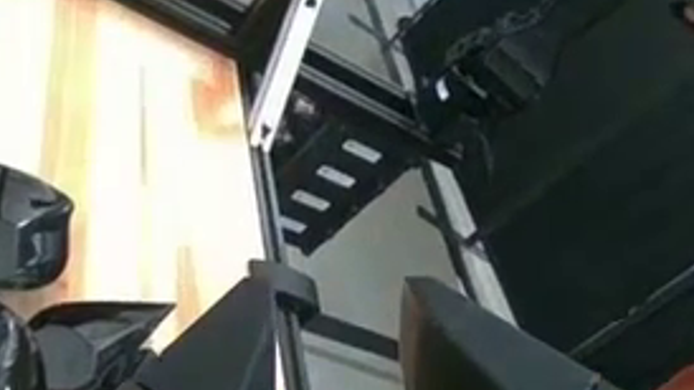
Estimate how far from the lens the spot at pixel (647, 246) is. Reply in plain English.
It's roughly 91.9 inches from the lens.
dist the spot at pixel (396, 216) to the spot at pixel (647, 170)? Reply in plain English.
I get 29.0 inches.
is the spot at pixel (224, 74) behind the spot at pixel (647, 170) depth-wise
Nope
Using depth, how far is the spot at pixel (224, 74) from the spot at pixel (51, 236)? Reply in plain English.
roughly 12.3 inches
